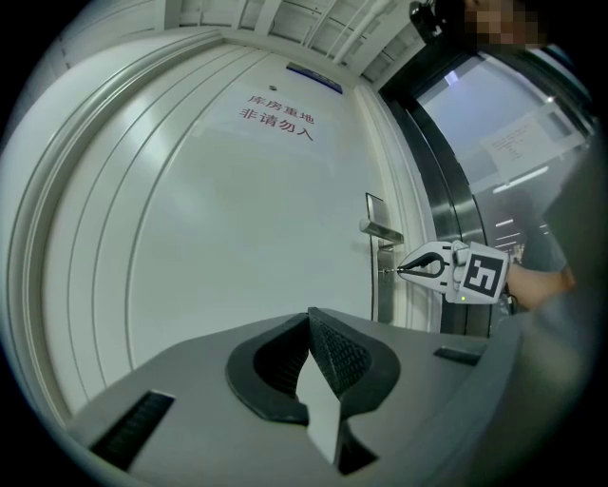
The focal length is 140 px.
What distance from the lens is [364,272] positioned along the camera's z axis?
11.19 inches

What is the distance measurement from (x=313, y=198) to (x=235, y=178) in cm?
14.5

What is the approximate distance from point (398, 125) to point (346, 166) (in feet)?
2.592

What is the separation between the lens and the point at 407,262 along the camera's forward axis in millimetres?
254

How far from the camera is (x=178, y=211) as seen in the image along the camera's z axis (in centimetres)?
16.2

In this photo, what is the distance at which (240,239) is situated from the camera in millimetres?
196

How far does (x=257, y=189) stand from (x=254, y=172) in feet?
0.115

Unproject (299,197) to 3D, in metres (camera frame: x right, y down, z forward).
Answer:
(-0.015, -0.082, 0.253)

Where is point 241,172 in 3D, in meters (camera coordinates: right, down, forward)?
(-0.111, -0.117, 0.215)

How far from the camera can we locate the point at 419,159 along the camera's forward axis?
55.7cm

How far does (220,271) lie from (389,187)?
465 mm

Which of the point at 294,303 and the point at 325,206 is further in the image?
the point at 325,206

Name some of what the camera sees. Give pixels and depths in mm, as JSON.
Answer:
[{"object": "key", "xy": [386, 271], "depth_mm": 307}]

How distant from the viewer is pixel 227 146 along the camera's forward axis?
0.691 ft

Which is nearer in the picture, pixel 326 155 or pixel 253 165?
pixel 253 165

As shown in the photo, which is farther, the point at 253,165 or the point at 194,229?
the point at 253,165

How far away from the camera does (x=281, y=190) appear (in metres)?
0.240

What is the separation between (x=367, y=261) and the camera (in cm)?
29.4
